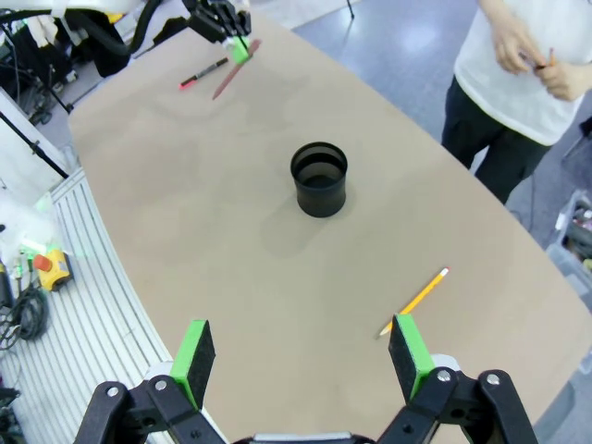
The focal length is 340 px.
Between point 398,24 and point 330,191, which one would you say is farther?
point 398,24

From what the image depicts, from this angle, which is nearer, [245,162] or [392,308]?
[392,308]

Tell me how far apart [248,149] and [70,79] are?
2.590 meters

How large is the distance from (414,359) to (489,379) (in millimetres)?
29

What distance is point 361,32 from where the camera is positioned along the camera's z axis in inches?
80.81

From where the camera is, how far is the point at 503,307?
461 mm

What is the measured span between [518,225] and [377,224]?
0.262 m

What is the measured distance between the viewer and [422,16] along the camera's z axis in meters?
2.100

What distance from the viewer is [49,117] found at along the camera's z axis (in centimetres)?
209.6

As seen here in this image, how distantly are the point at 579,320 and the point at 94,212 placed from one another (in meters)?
1.102

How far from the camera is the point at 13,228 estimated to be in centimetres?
61.7

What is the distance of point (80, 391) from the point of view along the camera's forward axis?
0.601 meters

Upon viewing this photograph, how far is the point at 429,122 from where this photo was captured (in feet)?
5.617

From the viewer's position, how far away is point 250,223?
56.1 centimetres

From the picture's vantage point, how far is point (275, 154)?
23.90 inches

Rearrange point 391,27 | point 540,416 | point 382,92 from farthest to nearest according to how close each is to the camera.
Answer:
point 391,27 > point 382,92 > point 540,416

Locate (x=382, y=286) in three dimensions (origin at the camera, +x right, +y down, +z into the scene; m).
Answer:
(0.130, 0.085, 0.499)

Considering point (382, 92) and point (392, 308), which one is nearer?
point (392, 308)

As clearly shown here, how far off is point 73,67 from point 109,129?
254.2cm

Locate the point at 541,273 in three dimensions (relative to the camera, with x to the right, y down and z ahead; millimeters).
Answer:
(422, 73, 471)

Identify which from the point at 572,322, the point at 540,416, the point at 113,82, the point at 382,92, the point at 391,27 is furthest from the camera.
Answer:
the point at 391,27

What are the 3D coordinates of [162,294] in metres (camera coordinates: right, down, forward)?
(-0.227, 0.107, 0.530)

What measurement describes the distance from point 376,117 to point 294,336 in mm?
430
